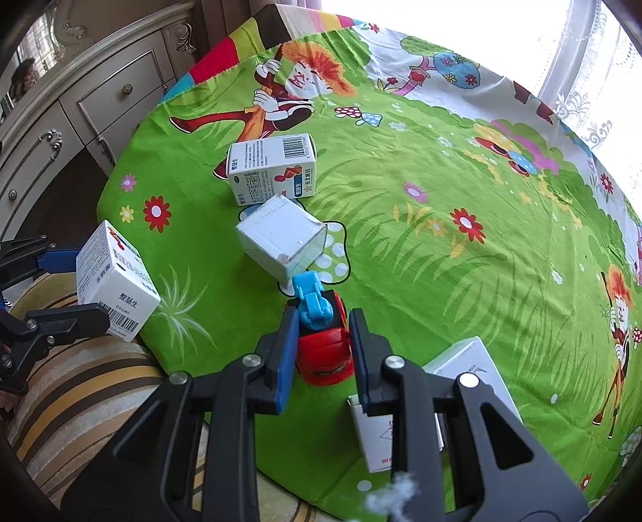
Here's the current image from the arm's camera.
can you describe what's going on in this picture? a black two-fingered gripper reaches over a bright green cloth printed with cartoon characters and flowers. a little red and blue toy vehicle sits between its fingertips, with several small white boxes scattered around. there's a grey dresser with drawers in the back left and a bright window with lacy curtains on the right.
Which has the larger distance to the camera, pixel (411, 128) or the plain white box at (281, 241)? Looks like pixel (411, 128).
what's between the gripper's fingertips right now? a small red and blue toy vehicle
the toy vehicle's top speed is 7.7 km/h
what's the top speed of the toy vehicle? the toy vehicle's top speed is 7.7 km/h.
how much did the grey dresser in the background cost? i can't tell what the dresser cost from a photo.
